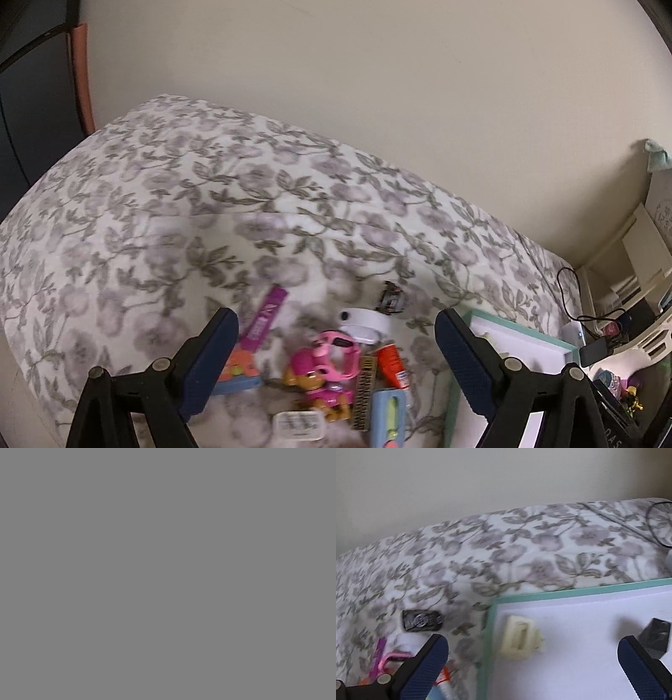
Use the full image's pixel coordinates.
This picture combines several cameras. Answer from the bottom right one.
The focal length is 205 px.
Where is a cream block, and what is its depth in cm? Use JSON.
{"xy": [519, 635], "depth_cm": 24.2}
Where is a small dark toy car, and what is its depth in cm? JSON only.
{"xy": [421, 619], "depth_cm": 25.8}
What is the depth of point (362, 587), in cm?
42.7
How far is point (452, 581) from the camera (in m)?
0.36
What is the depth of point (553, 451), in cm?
40.3
